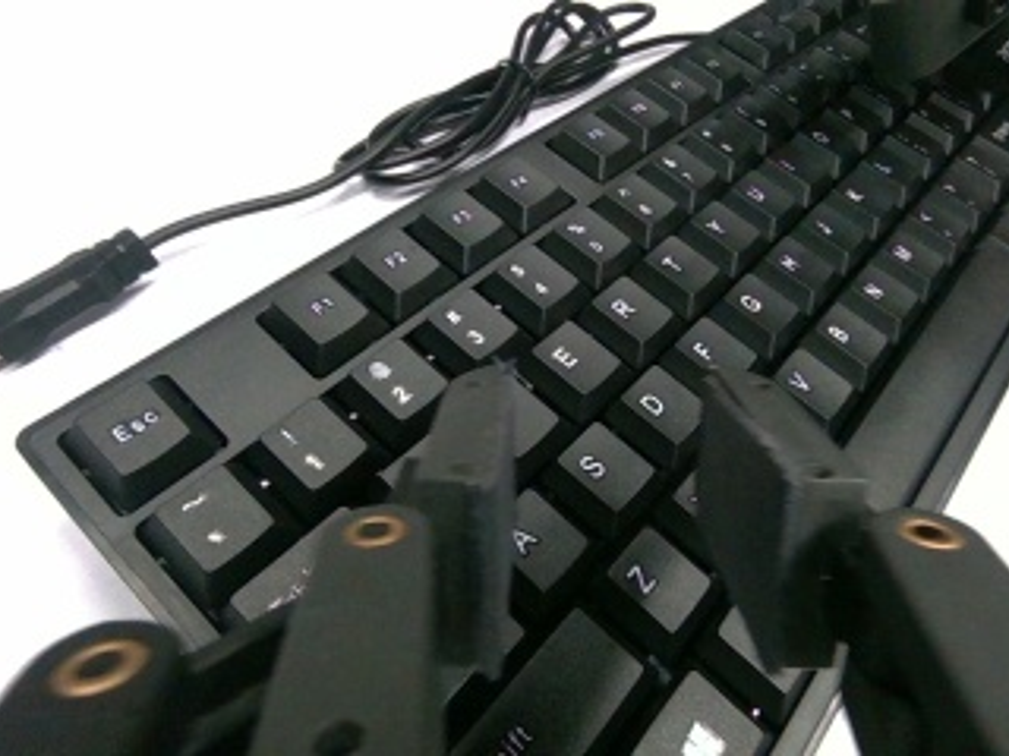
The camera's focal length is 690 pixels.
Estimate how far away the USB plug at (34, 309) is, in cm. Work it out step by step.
Physical span: about 1.2 cm
Edges: (20, 286), (52, 340)
Apparent span = sqrt((52 - 20)^2 + (340 - 286)^2) = 63 px
Distance = focal length * physical span / apparent span = 690 * 1.2 / 63 = 13.1 cm
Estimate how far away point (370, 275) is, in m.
0.139
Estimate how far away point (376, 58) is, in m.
0.219
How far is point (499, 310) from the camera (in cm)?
14.5
